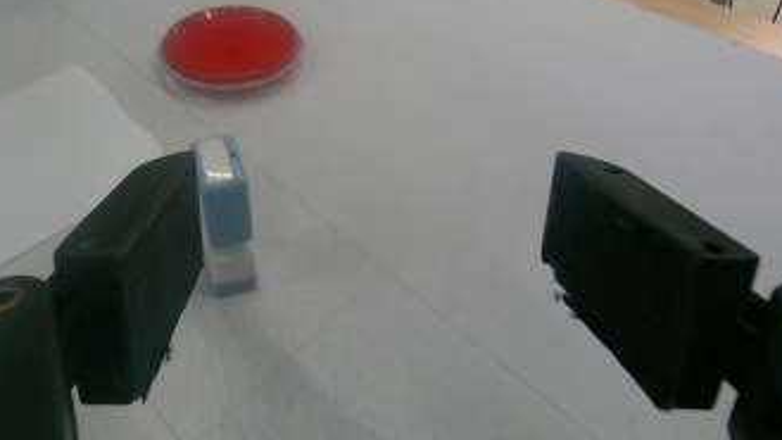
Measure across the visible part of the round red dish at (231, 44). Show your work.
Real size ≈ 7.5 cm
Opposite edges: (162, 47), (298, 47)
Apparent size = 298 - 162 = 136 px
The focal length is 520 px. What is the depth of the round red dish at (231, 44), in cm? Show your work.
Distance = focal length × real size / apparent size = 520 × 7.5 / 136 = 28.7 cm
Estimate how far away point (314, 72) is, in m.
0.296
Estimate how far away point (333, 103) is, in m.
0.276
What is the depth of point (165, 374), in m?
0.171
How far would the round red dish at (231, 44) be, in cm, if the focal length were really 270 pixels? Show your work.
Distance = focal length × real size / apparent size = 270 × 7.5 / 136 = 14.9 cm
